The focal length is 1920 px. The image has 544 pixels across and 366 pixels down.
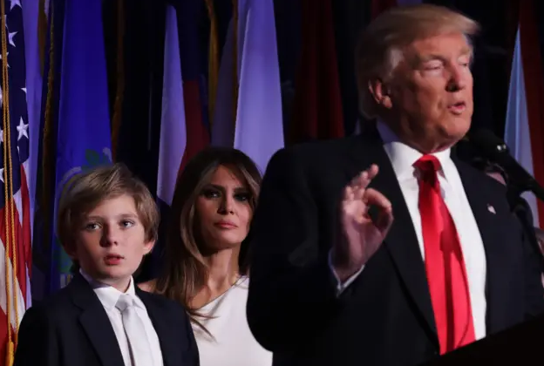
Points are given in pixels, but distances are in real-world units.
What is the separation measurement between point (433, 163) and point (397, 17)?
0.27 m

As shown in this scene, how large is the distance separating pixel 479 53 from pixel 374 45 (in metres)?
3.43

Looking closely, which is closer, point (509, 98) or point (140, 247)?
point (140, 247)

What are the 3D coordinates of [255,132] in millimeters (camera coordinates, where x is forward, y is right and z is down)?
(6797, -60, -178)

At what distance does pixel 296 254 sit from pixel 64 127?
392cm

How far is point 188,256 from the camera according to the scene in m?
5.06

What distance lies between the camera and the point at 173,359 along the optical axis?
4.05m

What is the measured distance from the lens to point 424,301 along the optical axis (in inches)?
110

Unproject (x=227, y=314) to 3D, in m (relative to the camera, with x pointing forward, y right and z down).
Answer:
(4.95, -0.11, 0.34)

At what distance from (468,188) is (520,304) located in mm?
258

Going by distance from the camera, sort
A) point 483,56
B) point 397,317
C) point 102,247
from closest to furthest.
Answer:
point 397,317 → point 102,247 → point 483,56

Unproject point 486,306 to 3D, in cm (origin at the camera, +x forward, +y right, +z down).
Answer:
(291, 33, 19)

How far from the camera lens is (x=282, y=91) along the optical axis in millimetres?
7344

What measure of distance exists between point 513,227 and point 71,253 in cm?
149

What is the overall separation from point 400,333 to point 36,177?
4421mm

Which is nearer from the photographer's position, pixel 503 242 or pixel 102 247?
pixel 503 242

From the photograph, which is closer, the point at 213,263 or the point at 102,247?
the point at 102,247

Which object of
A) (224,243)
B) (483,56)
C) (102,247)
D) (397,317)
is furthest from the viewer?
(483,56)

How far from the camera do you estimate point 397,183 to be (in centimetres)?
303

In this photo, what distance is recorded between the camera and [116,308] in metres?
4.13

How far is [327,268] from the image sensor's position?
2.69 meters

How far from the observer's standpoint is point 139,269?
254 inches

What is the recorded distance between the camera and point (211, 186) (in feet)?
16.8
